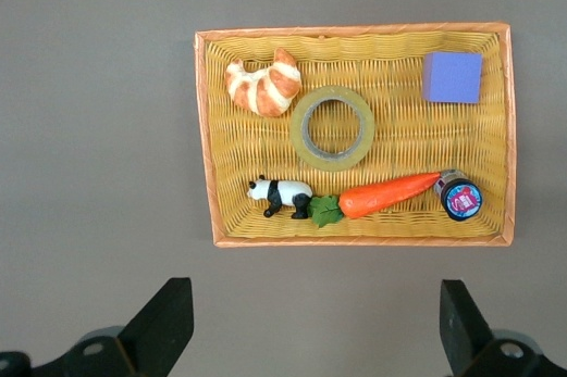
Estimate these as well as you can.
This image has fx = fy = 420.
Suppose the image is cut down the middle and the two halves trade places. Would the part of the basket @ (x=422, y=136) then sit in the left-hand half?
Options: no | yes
yes
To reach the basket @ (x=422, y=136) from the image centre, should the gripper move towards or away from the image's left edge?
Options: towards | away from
away from
